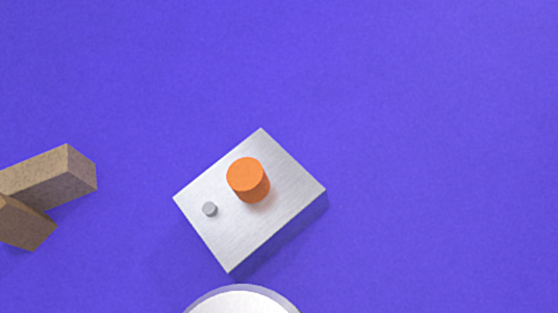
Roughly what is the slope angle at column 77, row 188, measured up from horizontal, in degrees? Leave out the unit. 90
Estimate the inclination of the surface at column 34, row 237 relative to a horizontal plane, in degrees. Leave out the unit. 90
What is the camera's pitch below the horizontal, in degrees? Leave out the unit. 57
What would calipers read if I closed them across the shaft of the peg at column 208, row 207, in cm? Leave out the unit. 1.1
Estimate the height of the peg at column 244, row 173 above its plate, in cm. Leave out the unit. 2.3
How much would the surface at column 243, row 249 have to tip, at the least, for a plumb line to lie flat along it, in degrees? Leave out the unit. 90
